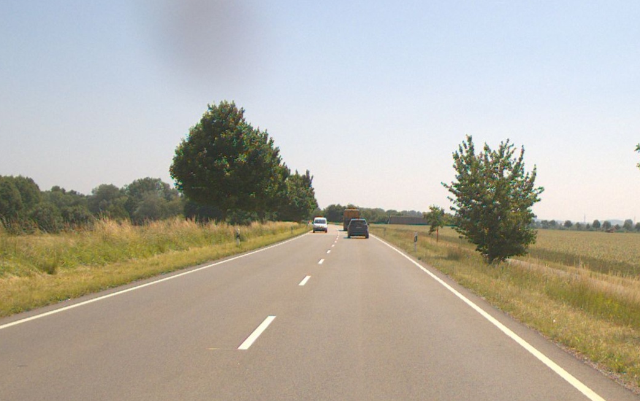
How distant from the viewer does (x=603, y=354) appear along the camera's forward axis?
11671 millimetres

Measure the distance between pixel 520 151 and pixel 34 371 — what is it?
3669cm

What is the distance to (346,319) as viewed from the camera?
51.6ft

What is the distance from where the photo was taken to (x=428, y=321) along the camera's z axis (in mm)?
15418

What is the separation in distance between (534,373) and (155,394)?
12.6 ft

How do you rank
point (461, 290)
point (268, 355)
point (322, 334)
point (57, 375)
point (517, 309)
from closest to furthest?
point (57, 375) → point (268, 355) → point (322, 334) → point (517, 309) → point (461, 290)

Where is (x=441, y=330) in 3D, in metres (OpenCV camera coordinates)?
(1.75, 1.78, 14.17)

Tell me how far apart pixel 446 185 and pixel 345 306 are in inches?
1099

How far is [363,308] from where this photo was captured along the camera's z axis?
58.0 feet

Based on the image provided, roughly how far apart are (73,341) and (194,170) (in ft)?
169

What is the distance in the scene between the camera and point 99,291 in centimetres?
2152

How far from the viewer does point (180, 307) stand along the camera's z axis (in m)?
17.8

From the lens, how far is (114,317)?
16.1 meters

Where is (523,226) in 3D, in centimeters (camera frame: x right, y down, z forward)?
(918, 111, 4406)

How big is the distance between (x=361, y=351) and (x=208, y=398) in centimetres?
353

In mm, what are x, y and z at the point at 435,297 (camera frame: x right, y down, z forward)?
(2412, 1921, 20508)

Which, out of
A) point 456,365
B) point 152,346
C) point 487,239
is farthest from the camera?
point 487,239

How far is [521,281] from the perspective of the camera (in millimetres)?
26845

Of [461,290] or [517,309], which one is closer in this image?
[517,309]

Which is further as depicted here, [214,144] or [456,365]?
[214,144]

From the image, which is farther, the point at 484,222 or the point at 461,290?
the point at 484,222

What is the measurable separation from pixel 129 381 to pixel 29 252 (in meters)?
15.9

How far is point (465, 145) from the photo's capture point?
46.3 m
